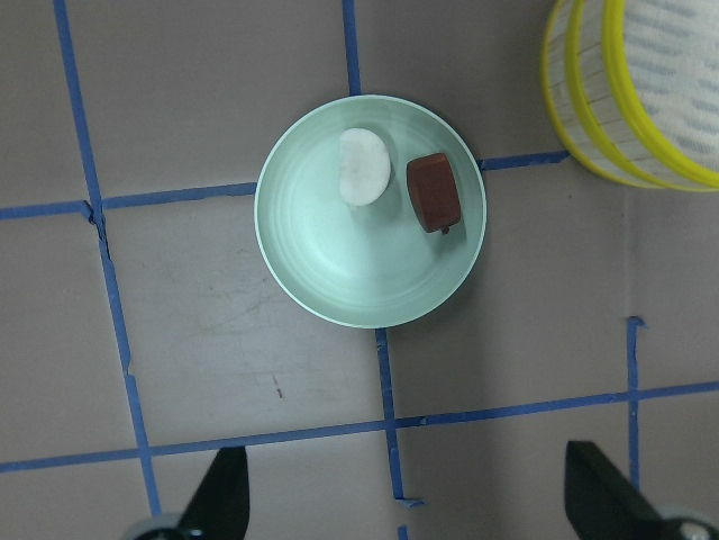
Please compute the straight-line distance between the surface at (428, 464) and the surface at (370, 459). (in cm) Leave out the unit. 5.9
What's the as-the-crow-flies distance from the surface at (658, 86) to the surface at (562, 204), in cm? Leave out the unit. 13.3
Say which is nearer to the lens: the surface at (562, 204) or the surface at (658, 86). surface at (658, 86)
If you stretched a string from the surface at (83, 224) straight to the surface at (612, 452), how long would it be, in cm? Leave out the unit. 55.4
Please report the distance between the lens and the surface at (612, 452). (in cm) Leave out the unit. 52.5
